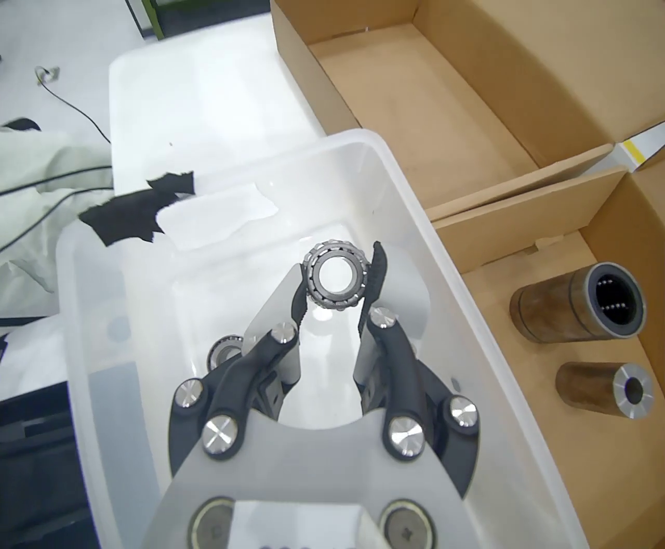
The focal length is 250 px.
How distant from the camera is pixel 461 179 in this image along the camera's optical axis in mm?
248

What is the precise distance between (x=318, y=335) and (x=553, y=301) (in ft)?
0.577

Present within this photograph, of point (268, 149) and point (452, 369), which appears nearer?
point (452, 369)

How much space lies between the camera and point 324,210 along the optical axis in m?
0.214

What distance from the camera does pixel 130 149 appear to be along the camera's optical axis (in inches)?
10.36

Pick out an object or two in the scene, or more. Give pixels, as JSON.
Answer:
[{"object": "clear plastic bin", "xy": [416, 207]}, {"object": "silver roller bearing", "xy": [337, 280]}]

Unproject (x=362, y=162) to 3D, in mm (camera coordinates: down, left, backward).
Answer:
(-67, -25, -163)

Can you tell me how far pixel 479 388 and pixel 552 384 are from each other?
0.131 m

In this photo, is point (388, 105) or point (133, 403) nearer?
point (133, 403)

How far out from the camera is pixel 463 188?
0.244m

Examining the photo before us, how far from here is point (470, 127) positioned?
10.61 inches

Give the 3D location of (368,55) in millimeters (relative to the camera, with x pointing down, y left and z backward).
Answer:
(-267, -55, -304)

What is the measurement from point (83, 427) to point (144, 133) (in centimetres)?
29.5

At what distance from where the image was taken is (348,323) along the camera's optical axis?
0.208m

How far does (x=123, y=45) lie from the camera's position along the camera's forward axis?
1184 millimetres

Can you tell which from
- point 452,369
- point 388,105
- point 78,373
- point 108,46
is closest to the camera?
point 78,373

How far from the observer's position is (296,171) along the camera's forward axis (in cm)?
15.6

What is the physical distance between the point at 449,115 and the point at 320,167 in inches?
8.44
